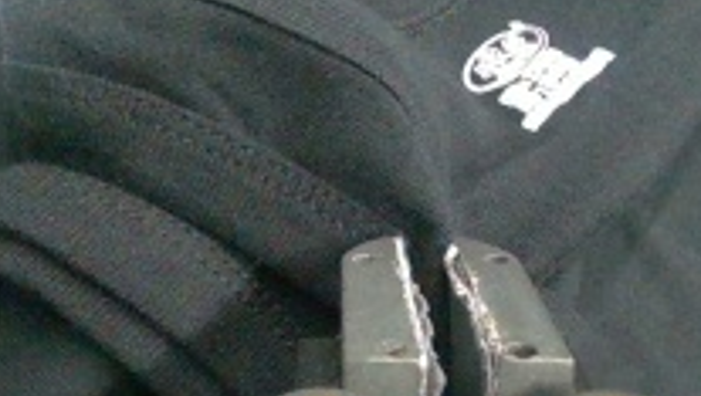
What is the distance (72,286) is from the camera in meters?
0.099

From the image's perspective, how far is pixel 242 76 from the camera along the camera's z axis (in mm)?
118

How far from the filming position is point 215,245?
11.0 centimetres

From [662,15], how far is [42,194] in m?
0.153

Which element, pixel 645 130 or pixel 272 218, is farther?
pixel 645 130

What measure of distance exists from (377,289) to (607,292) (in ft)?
0.325

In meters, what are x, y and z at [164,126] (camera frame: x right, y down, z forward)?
(-0.027, -0.010, 0.110)

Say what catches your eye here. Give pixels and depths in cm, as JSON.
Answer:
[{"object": "shirt", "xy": [201, 103], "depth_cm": 11.6}]

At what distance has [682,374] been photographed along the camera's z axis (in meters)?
0.169

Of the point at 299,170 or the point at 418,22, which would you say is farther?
the point at 418,22

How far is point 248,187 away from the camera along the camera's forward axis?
0.109 metres

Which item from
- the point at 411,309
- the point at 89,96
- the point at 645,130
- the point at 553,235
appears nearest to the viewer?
the point at 411,309

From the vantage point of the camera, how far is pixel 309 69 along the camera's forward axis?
0.383ft

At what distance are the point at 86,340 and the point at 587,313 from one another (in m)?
0.113

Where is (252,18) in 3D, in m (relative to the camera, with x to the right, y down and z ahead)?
(-0.015, -0.028, 0.116)

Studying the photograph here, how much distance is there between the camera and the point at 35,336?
10.3cm

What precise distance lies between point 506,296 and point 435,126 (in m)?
0.055

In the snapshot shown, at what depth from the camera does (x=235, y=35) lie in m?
0.117
